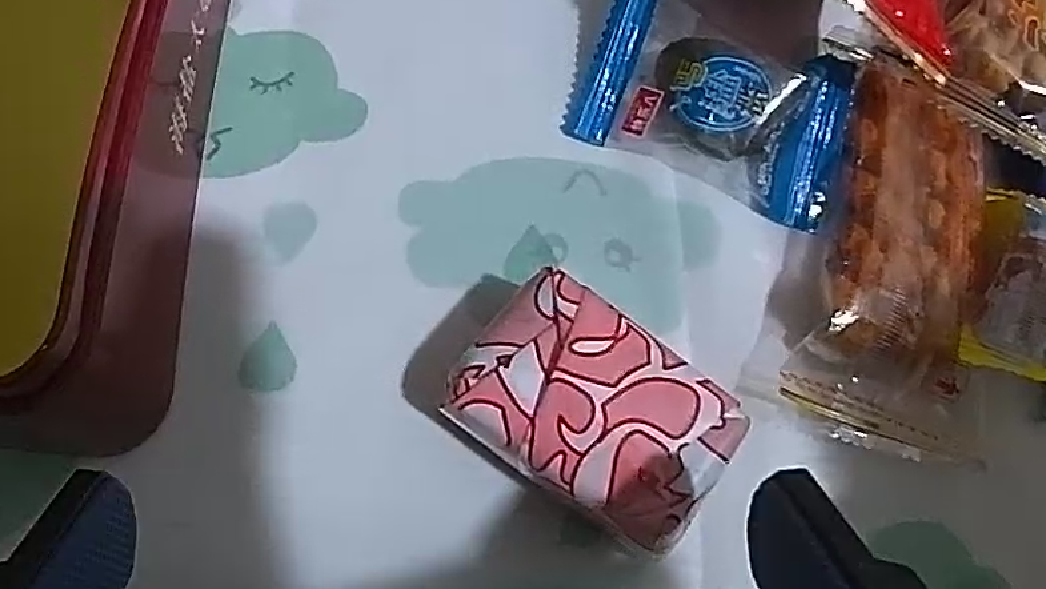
**right or left: to end up in the horizontal centre of the frame, which way does the dark red toffee tin at (129, 201) move?**
right

**In terms of the image's left and right, which way does the dark red toffee tin at (129, 201) go to reach the pink patterned packet?**
right

**Relative to the blue cookie wrapper, which way is the dark red toffee tin at (129, 201) in the photo: right or left?**
left

**Looking at the picture, is the dark red toffee tin at (129, 201) down or up from the pink patterned packet? Just say which.**
up

**Is the pink patterned packet thinner than 0.022 meters in width? Write 1 for yes and 0 for no.**
0

**For moving the blue cookie wrapper to the pink patterned packet, state the direction in the image: up or down.**
down

